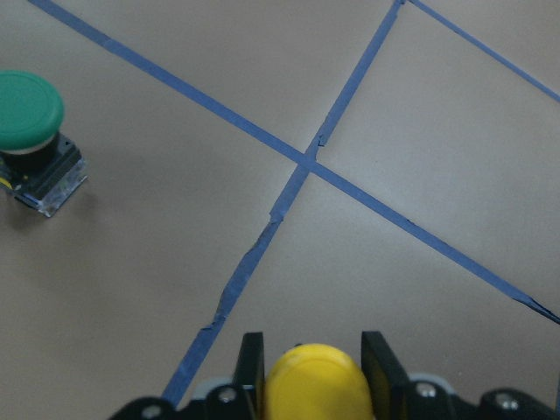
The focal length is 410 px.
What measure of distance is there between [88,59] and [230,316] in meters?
0.193

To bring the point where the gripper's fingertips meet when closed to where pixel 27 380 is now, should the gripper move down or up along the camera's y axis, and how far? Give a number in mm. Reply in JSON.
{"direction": "down", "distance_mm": 25}

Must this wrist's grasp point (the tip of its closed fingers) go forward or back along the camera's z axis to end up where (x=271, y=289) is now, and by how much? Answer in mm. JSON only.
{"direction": "forward", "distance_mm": 92}

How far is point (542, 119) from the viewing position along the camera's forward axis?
399mm

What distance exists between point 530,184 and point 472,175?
63mm

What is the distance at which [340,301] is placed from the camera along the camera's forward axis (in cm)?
26.3

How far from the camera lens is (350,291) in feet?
0.878

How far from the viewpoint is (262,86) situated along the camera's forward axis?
30.8 centimetres

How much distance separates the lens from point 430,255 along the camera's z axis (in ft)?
0.977

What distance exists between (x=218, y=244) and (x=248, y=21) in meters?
0.190

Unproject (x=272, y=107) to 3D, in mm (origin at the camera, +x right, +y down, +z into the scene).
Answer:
(-7, -77, 304)

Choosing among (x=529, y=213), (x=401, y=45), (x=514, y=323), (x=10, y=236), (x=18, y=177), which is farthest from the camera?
(x=401, y=45)

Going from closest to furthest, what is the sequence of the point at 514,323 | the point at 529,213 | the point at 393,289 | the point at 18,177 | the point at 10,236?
the point at 18,177 → the point at 10,236 → the point at 393,289 → the point at 514,323 → the point at 529,213

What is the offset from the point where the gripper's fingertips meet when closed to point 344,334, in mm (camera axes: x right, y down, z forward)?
(27, 21, 95)

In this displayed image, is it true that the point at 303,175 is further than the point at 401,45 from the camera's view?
No

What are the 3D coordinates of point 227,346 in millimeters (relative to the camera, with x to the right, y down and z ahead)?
(-31, 77, 232)

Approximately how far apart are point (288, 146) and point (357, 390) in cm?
18.9

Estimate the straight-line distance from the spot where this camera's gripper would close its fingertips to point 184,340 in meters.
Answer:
0.094

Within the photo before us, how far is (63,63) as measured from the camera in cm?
26.3

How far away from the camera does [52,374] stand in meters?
0.201

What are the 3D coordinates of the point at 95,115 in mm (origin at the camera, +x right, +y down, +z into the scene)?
(-118, -60, 257)

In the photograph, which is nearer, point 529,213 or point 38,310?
point 38,310

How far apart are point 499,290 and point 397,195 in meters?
0.104

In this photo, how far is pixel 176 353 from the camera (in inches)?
8.74

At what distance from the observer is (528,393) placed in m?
0.281

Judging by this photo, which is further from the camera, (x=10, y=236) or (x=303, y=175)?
(x=303, y=175)

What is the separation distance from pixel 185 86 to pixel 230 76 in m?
0.035
